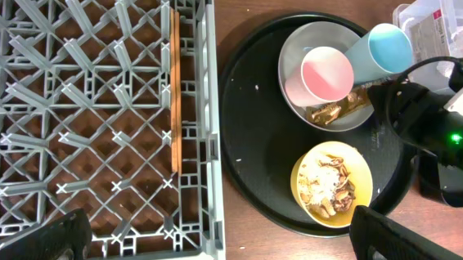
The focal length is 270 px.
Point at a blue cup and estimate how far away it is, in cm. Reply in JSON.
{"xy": [379, 55], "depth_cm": 38.9}
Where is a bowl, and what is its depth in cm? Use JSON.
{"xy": [339, 149], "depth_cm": 40.1}
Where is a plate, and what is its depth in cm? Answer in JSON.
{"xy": [321, 33], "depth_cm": 45.2}
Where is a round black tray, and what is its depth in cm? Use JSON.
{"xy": [267, 136], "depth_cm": 41.6}
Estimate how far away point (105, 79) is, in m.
0.37
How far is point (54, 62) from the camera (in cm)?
36.0
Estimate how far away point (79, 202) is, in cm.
34.8
